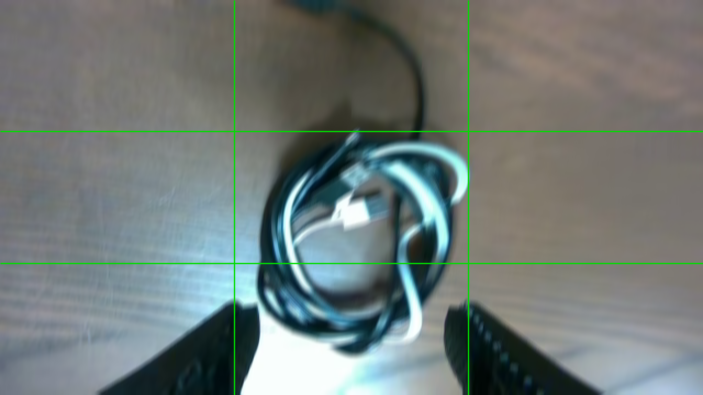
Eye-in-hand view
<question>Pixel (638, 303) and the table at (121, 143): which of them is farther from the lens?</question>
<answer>pixel (638, 303)</answer>
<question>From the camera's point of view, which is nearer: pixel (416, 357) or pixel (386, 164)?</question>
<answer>pixel (386, 164)</answer>
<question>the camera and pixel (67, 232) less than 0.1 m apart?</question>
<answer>No.</answer>
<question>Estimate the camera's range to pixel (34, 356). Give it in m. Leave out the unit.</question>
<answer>0.193</answer>
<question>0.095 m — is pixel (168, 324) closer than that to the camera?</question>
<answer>No.</answer>
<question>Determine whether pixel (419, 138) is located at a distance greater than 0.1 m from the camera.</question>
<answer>Yes.</answer>
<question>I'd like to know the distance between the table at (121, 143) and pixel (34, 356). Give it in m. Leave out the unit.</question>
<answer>0.126</answer>
